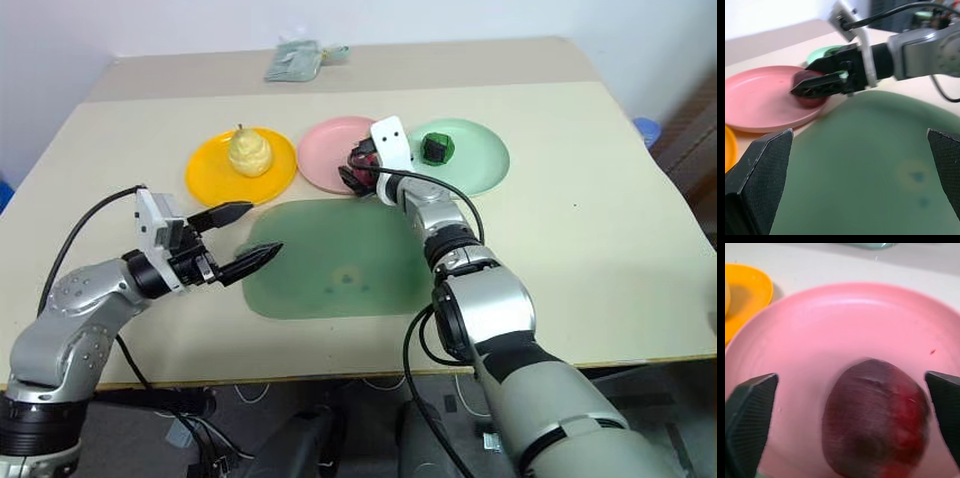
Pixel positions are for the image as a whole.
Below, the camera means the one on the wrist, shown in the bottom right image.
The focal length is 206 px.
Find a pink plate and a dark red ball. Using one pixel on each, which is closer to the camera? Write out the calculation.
Pink plate: pixel (796, 327), depth: about 19.8 cm
Dark red ball: pixel (877, 422), depth: about 8.7 cm
Comparison: 8.7 < 19.8
Closer to the camera: dark red ball
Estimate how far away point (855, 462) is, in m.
0.088
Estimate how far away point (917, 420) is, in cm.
9.0
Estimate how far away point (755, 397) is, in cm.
7.4
